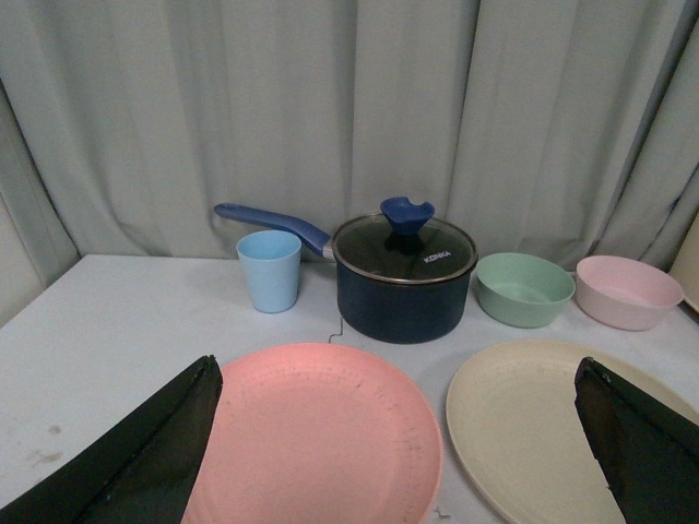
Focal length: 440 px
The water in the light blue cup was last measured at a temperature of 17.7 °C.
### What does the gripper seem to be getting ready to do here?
It seems to be getting ready to handle or arrange the kitchenware on the table.

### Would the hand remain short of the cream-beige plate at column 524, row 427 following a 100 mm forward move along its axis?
Yes.

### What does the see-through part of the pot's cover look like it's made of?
It looks like it's made of dark-tinted glass.

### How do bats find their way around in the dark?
Many bats make high-pitched calls and listen for the echoes.

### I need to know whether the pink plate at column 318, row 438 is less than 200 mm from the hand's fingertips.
No.

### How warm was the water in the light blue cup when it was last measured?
The water was last measured at 17.7 °C.

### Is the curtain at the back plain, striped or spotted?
Plain

